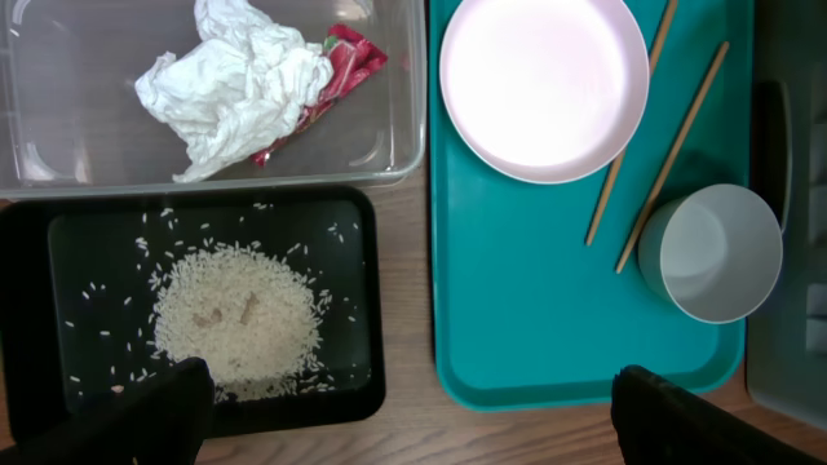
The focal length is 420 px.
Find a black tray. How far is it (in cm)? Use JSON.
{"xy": [67, 238], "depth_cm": 33.1}
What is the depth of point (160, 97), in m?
0.298
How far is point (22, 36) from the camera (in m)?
0.317
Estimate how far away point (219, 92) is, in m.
0.300
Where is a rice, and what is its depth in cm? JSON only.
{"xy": [237, 320], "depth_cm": 35.1}
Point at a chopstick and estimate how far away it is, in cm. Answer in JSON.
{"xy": [725, 45], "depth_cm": 39.0}
